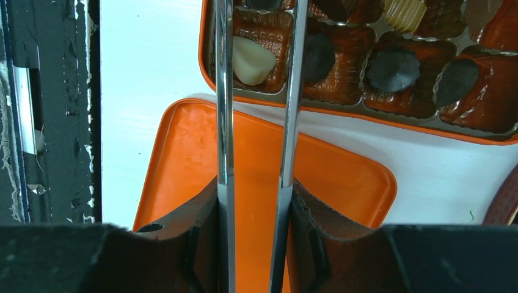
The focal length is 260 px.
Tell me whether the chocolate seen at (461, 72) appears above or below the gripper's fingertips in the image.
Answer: above
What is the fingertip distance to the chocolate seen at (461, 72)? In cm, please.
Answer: 13.8
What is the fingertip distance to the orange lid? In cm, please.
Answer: 9.2
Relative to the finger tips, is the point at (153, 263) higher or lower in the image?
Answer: lower
